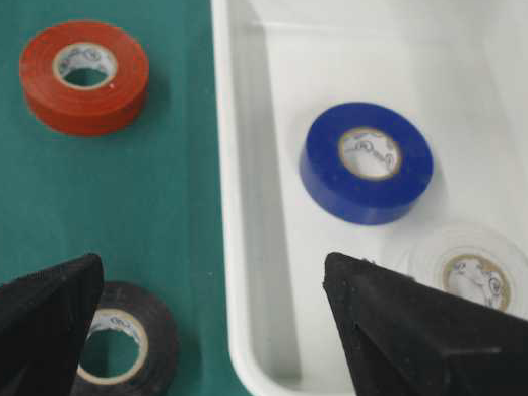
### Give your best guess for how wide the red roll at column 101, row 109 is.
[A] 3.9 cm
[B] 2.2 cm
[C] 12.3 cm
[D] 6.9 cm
D

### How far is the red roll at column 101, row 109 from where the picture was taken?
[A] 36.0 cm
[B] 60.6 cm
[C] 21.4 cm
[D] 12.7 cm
A

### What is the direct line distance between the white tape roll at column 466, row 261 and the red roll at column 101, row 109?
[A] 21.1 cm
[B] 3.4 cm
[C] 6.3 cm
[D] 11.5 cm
A

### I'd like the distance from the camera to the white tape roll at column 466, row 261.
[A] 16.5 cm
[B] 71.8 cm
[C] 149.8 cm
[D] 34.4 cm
D

